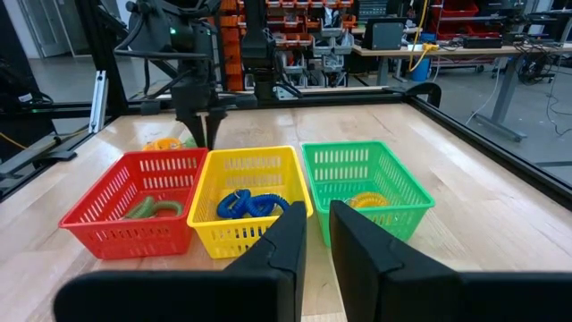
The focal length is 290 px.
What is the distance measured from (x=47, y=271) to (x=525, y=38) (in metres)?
3.186

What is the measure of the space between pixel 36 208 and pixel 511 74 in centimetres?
318.7

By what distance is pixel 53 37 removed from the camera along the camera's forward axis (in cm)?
444.4

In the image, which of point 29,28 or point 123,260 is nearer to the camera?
point 123,260

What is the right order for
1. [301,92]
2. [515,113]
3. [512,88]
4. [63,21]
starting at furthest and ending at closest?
[63,21] → [515,113] → [512,88] → [301,92]

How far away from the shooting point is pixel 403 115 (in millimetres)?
644

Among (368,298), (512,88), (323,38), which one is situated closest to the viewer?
(368,298)

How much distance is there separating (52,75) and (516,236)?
16.577ft

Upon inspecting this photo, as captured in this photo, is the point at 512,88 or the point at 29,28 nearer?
the point at 512,88

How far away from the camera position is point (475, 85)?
3.922 metres

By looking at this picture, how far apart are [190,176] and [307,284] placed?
0.713ft

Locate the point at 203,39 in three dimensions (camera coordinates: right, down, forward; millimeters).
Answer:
(-122, -177, 414)

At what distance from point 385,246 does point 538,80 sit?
494.0 centimetres

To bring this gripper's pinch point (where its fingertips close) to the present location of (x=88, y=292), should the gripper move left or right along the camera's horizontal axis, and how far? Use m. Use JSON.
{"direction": "left", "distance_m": 0.035}

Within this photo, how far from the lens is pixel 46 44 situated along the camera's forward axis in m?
4.367

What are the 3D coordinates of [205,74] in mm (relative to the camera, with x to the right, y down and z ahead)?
(-118, -125, 408)

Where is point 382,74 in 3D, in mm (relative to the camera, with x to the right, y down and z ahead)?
(749, -712, 2318)

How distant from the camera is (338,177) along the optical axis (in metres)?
0.397

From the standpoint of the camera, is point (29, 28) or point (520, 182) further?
point (29, 28)

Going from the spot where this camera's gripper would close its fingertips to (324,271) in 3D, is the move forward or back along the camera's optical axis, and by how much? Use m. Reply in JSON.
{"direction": "forward", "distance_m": 0.161}

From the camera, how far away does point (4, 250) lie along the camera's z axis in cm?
30.0

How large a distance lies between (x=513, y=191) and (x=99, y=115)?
0.745m

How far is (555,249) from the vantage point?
28.3 cm

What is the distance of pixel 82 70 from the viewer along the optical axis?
4110 millimetres

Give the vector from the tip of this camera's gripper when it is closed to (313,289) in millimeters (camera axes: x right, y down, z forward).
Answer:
(11, 91, 143)

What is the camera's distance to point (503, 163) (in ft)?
1.419

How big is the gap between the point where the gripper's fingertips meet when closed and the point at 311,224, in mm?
222
